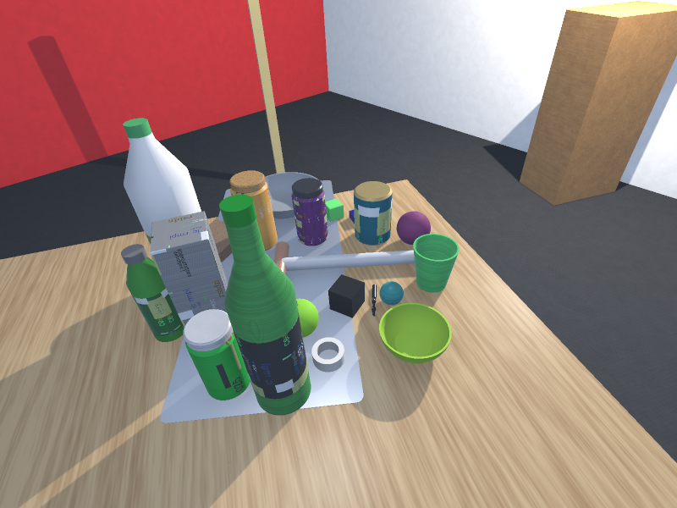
Operator: What distance is the spot at (380, 329) from the camera at, in m? Leave out the unit.
Robot: 0.557
Operator: From the camera's viewpoint, is the spot at (258, 189) closer in than the bottle located at (151, 295)?
Robot: no
Operator: Please determine how far apart the bowl located at (415, 333) and the hammer located at (338, 259) are. In m, please. Leave out the unit.
Robot: 0.201
Operator: Of the hammer located at (338, 259) and the bowl located at (415, 333), which lies nearer to the camera?
Robot: bowl
